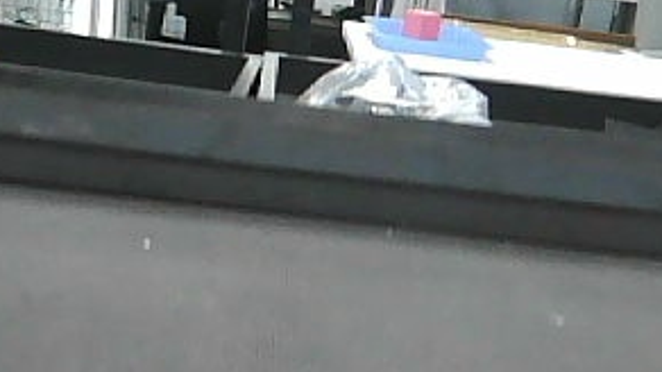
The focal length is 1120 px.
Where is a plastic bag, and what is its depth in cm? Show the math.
Location: (382, 85)
Endpoints: (322, 78), (480, 94)
Size in pixels = √((480 - 322)² + (94 - 78)²) = 159 px
Real size ≈ 22.7 cm
Distance = focal length · real size / size in pixels = 1120 · 22.7 / 159 = 159.9 cm
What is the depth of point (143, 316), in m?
0.699
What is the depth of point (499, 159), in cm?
90.3
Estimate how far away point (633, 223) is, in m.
0.925
